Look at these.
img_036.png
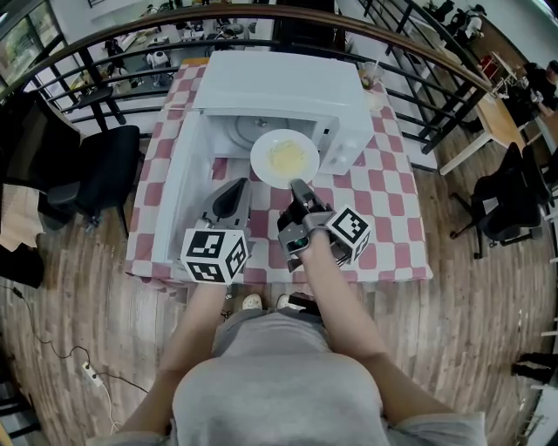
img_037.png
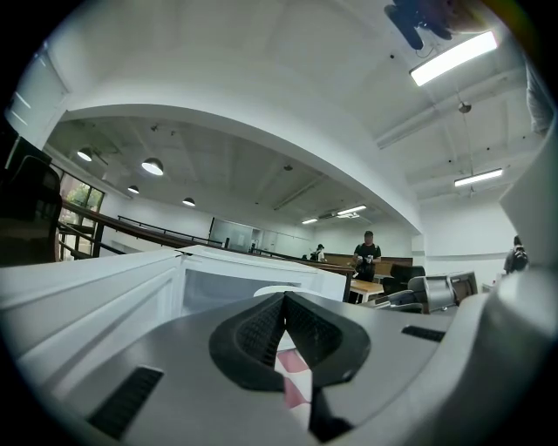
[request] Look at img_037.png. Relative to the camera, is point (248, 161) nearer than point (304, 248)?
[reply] yes
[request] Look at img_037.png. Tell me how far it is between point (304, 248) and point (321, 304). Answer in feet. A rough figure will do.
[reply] 18ft
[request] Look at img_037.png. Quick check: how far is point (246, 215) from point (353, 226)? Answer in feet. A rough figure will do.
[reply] 14ft
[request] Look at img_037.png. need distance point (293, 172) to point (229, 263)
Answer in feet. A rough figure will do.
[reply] 12ft
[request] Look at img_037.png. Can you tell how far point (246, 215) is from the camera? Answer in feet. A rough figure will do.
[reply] 16ft
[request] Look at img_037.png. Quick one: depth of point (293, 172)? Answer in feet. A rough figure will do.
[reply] 11ft
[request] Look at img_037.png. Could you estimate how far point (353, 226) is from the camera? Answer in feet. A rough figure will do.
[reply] 16ft
